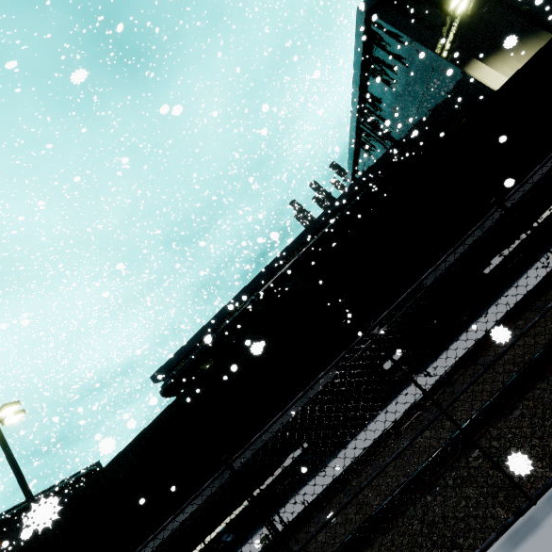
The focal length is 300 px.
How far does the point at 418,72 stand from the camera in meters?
20.0

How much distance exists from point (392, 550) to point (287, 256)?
78.3ft

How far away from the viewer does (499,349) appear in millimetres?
5569

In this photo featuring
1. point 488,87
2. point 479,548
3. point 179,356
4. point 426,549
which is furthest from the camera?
point 179,356

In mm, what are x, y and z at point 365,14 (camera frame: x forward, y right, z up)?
(18412, 5568, 16438)

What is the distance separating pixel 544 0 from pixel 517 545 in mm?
27369

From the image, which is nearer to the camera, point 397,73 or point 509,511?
point 509,511

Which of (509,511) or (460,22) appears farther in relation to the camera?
(460,22)

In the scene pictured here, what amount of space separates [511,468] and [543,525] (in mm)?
1371

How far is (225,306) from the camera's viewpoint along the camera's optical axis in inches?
1070

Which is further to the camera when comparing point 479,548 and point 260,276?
point 260,276

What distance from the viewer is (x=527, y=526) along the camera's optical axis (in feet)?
9.10

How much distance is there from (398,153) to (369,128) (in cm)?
378

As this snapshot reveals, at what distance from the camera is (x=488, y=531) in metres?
2.98

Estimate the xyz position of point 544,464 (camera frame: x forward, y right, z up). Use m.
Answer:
(3.05, 2.70, -1.90)

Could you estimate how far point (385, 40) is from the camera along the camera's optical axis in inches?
792

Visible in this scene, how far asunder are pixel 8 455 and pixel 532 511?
1844 centimetres

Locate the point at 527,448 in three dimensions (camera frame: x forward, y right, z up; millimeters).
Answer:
(3317, 2755, -1891)

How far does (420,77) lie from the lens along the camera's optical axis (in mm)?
20182

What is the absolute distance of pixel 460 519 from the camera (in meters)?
3.30

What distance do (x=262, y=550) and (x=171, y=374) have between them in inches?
880

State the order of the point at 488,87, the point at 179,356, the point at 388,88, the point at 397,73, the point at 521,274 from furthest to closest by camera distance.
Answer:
the point at 179,356 → the point at 388,88 → the point at 397,73 → the point at 488,87 → the point at 521,274

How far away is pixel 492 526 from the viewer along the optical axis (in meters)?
3.00
